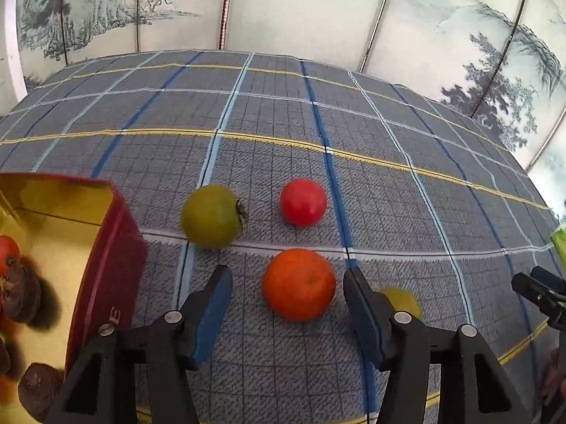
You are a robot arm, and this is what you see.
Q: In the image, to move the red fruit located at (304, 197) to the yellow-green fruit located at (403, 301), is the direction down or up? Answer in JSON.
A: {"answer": "down"}
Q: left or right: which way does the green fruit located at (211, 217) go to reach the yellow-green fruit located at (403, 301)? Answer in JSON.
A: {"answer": "right"}
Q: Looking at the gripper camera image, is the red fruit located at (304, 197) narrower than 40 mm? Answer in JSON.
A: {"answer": true}
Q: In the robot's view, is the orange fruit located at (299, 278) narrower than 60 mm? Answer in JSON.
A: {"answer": true}
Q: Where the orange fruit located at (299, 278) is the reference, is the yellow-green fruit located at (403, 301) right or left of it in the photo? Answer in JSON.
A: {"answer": "right"}
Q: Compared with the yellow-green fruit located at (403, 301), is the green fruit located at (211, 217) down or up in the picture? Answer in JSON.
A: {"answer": "up"}
